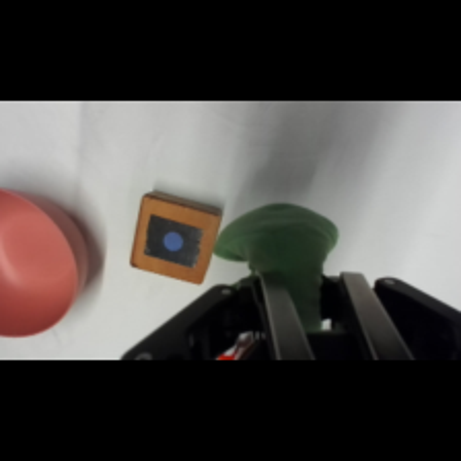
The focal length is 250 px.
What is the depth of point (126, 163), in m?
0.296
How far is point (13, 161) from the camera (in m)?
0.299
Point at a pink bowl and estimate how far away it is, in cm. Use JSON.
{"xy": [44, 256], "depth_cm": 32.5}
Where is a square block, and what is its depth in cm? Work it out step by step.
Pixel: (175, 237)
Edges: (164, 275), (184, 199)
Size in the image = √((184 − 164)² + (275 − 199)²) = 79 px
Real size ≈ 9.1 cm
Depth = focal length × real size ÷ size in the image = 250 × 9.1 ÷ 79 = 28.8 cm
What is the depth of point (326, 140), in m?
0.283
